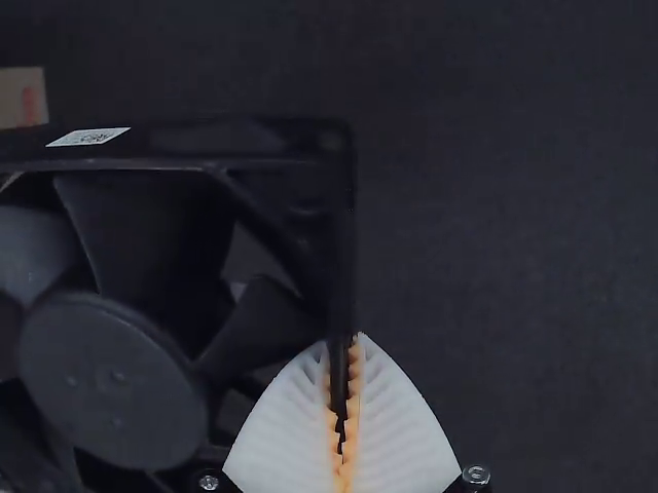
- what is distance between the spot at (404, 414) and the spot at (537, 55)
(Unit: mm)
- 166 mm.
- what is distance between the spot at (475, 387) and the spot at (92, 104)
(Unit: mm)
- 236 mm.
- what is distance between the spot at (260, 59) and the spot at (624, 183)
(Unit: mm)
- 169 mm.
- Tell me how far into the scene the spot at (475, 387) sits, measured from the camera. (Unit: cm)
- 25.5 cm.
